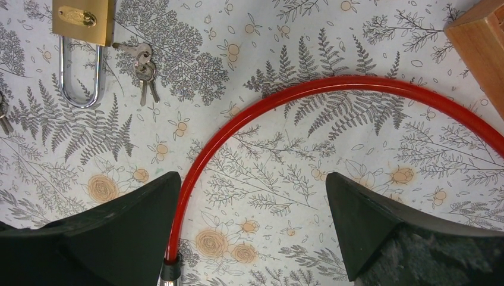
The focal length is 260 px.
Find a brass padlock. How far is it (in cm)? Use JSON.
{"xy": [82, 17], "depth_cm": 24.4}
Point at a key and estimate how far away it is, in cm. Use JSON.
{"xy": [141, 52], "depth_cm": 25.7}
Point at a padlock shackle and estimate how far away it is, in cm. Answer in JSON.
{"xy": [86, 104], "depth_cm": 28.2}
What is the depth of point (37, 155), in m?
0.309
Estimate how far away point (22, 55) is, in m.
0.277
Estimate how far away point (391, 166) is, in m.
0.260
